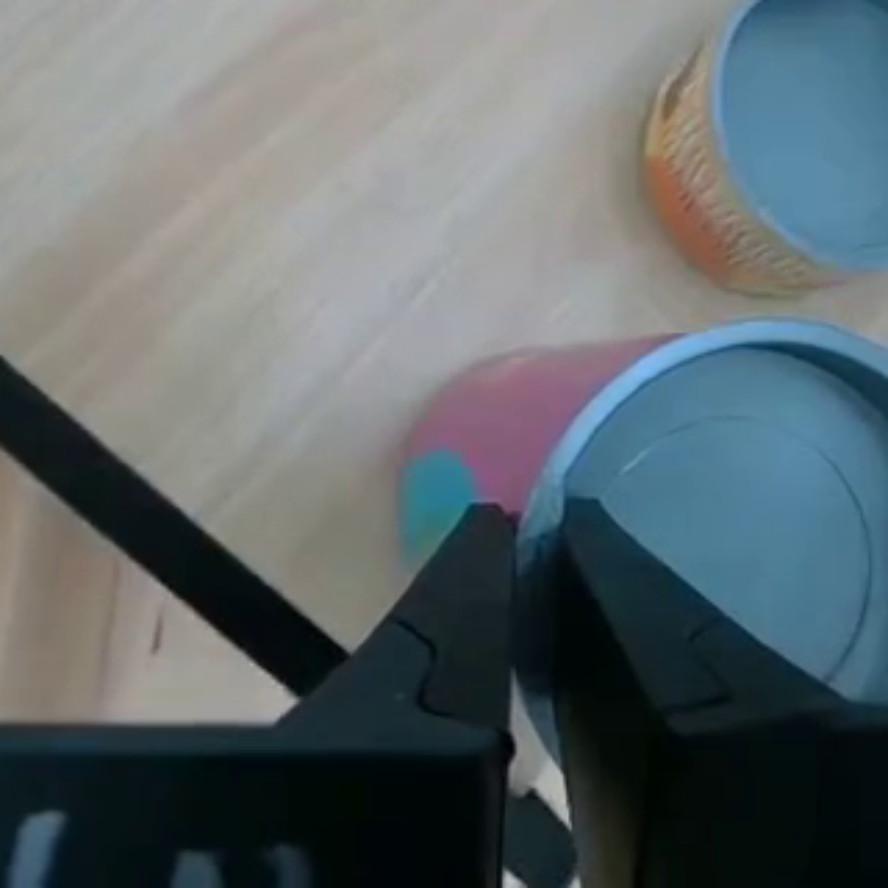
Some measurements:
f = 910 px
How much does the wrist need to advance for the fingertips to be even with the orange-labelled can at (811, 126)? Roughly 95 mm.
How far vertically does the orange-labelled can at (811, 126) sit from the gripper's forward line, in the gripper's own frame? 43 mm up in the wrist view.
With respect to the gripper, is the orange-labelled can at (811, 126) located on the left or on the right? Right for the orange-labelled can at (811, 126).
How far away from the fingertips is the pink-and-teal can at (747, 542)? About 32 mm.
